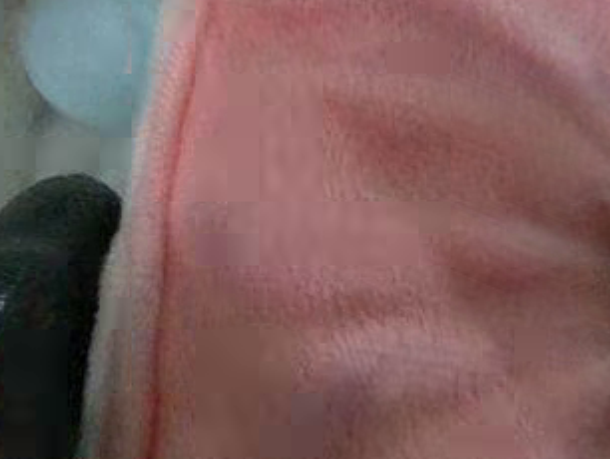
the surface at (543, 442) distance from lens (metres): 0.082
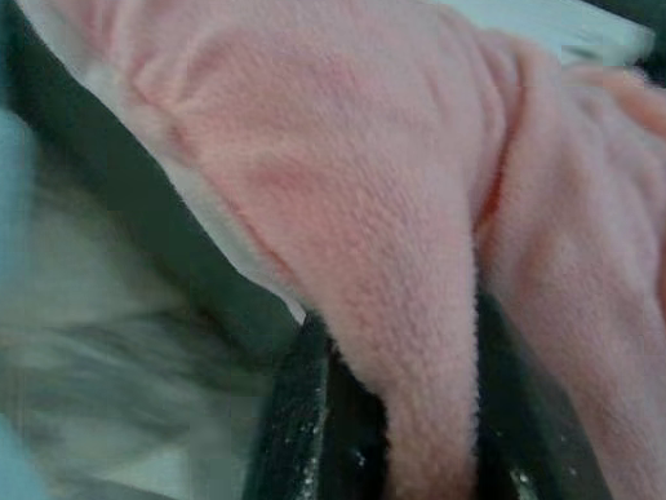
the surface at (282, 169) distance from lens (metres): 0.070
